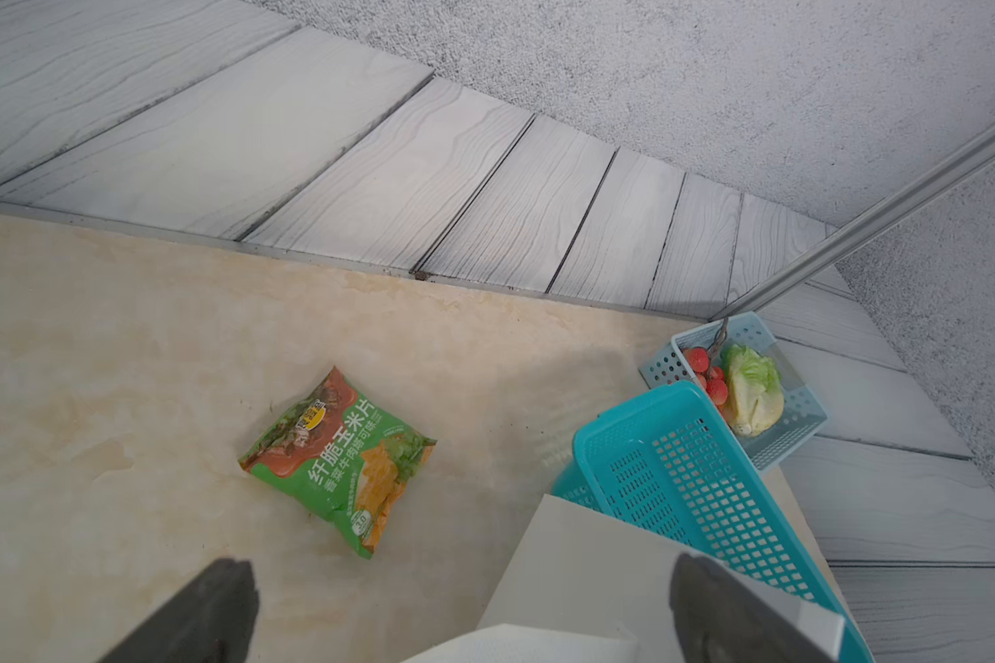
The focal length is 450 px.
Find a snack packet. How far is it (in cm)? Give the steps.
Location: (337, 451)
Opposite edges: (283, 413), (398, 497)
Size in pixels = sqrt((398 - 283)^2 + (497 - 413)^2) = 142 px
Physical size ≈ 13.3 cm
Depth = focal length * physical size / size in pixels = 450 * 13.3 / 142 = 42.1 cm
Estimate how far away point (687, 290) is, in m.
0.795
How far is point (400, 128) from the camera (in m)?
0.453
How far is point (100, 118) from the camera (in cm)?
38.4
